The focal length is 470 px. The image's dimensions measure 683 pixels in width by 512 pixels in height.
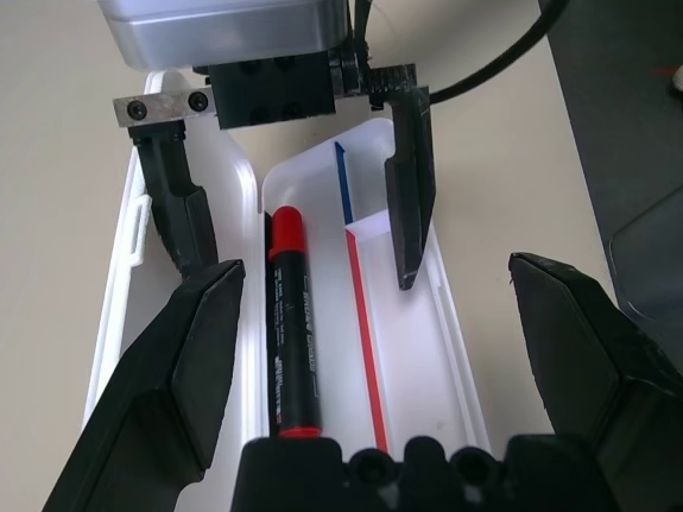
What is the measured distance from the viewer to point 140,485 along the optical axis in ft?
0.241

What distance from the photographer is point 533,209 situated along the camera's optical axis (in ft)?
0.727

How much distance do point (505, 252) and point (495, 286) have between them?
0.059 feet

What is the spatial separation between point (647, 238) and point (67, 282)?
1.424 feet

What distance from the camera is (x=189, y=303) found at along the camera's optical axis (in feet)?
0.317

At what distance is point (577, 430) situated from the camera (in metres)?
0.087

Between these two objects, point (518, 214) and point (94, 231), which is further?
point (94, 231)

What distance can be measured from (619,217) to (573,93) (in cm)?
38.6

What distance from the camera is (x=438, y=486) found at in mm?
59

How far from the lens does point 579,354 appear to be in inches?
3.44

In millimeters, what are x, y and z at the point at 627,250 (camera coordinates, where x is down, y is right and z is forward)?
(-5, 240, 390)

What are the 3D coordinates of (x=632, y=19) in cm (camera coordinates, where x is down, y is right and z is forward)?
(-62.5, 76.8, 122.5)

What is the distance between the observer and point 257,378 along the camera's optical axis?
219 mm

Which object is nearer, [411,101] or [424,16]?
[411,101]

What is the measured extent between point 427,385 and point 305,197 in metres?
0.130

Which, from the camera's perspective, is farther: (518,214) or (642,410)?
(518,214)

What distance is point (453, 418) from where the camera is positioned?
7.31 inches

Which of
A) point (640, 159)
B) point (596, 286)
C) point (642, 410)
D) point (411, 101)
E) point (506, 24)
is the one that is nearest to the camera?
point (642, 410)

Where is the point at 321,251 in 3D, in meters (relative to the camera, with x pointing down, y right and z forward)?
(-0.003, -0.011, 0.249)

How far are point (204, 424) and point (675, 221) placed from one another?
38.9cm

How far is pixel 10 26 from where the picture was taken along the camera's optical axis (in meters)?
0.611

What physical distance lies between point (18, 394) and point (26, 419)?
0.020 metres

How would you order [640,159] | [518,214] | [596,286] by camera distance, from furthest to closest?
[640,159] → [518,214] → [596,286]
